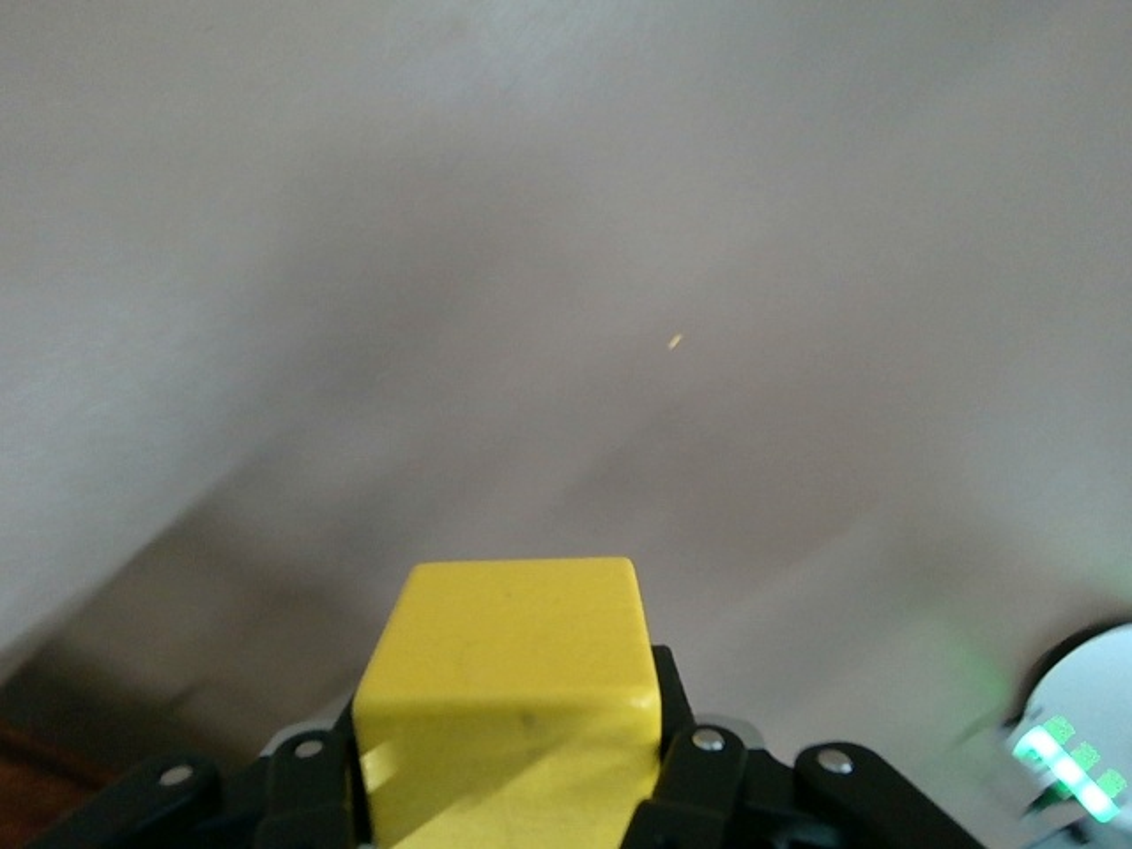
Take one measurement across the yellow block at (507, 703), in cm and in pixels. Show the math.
Actual size: about 4.9 cm
Opposite edges: (354, 703), (658, 703)
Apparent size = 658 - 354 = 304 px
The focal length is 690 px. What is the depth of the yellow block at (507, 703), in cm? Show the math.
Depth = focal length * actual size / apparent size = 690 * 4.9 / 304 = 11.1 cm
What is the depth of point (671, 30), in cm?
33.7
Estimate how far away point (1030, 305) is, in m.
0.428
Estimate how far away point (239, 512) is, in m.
0.423
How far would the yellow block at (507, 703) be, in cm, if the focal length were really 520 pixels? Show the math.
Depth = focal length * actual size / apparent size = 520 * 4.9 / 304 = 8.4 cm
